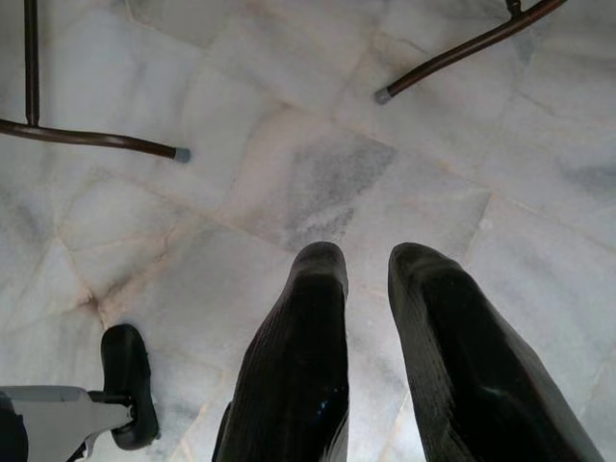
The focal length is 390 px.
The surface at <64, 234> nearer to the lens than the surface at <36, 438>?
No

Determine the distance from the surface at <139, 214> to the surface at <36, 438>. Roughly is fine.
About 41 centimeters.

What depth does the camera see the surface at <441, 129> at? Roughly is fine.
Maybe 72 centimeters.

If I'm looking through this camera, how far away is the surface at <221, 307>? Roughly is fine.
It's about 67 centimeters away.

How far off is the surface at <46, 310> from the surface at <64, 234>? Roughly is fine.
Best guess: 14 centimeters.

